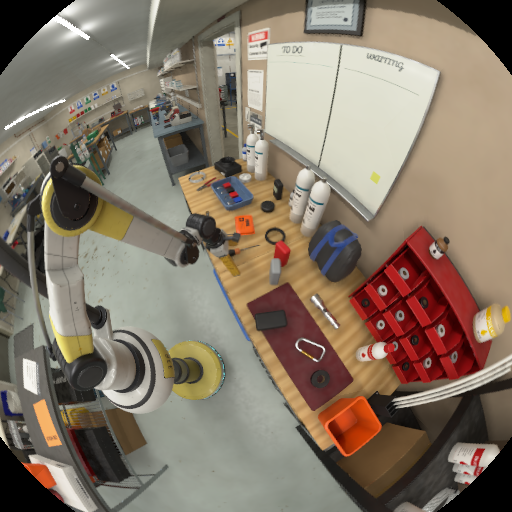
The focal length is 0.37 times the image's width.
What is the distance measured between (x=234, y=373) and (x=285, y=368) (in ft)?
3.167

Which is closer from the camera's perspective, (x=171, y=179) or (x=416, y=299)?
(x=416, y=299)

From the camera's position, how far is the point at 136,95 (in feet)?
12.504

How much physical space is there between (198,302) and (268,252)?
3.572ft

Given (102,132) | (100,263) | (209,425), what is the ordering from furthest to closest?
(102,132)
(100,263)
(209,425)

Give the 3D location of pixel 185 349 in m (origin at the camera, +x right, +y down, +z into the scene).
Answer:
(-0.508, 0.674, 1.181)

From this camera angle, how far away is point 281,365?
1.957 ft

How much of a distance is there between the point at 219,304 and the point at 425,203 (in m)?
1.633

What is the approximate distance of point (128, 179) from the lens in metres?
2.852

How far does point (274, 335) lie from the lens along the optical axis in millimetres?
655

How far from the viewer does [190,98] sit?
7.180ft

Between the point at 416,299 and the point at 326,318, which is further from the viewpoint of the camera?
the point at 326,318

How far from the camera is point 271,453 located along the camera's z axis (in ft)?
3.017

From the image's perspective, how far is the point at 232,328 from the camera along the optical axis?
153.7 cm

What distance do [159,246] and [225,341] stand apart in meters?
1.317

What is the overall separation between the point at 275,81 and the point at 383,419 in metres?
1.914

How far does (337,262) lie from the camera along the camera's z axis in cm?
66.9

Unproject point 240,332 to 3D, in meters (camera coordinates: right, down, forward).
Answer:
(-0.132, 0.654, 1.520)

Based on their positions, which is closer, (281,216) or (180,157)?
(281,216)

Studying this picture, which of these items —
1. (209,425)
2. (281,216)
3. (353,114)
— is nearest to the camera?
(353,114)

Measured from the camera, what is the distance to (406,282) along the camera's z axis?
452 mm

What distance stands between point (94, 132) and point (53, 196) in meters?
4.909

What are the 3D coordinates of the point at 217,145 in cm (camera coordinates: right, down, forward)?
(-52.5, -150.7, 223.6)
